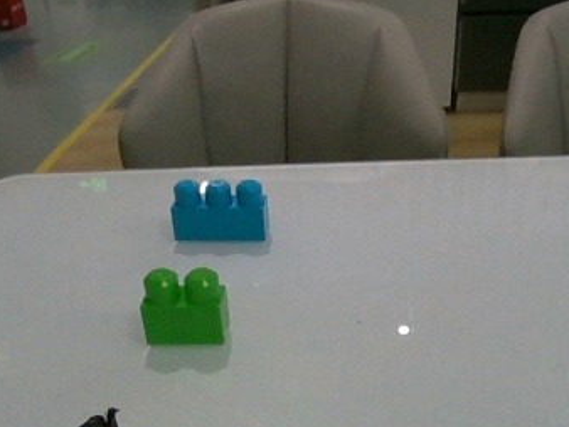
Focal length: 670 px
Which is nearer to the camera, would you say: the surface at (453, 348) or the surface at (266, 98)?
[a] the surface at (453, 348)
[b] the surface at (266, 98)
[a] the surface at (453, 348)
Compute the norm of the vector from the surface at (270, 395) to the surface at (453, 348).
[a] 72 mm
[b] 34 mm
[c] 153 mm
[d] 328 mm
[c] 153 mm
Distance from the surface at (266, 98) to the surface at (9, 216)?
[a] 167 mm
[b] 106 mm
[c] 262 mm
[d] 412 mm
[d] 412 mm
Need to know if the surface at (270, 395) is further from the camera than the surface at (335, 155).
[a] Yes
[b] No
[b] No
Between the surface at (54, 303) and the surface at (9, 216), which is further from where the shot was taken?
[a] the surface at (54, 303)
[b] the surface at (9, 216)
[b] the surface at (9, 216)
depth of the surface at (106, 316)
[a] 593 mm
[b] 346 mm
[a] 593 mm
